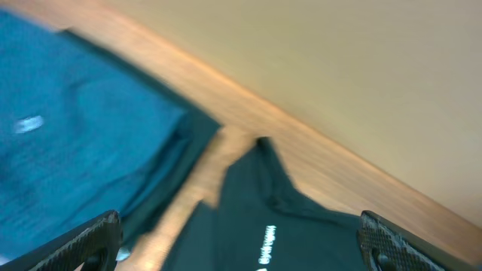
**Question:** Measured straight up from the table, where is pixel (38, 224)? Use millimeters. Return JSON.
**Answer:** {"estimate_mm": 97}

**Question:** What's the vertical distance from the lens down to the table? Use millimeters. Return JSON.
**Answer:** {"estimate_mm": 407}

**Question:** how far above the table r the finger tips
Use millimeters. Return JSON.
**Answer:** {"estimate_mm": 314}

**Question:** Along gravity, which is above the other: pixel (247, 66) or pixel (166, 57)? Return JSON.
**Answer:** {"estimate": "pixel (247, 66)"}

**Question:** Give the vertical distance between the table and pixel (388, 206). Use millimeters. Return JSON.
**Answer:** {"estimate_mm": 0}

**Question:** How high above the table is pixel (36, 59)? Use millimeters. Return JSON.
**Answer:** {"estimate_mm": 118}

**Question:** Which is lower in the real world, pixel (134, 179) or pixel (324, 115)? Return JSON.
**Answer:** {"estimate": "pixel (324, 115)"}

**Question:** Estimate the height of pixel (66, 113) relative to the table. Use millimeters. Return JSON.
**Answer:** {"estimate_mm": 112}

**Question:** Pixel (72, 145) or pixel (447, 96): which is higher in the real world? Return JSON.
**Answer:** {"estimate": "pixel (447, 96)"}

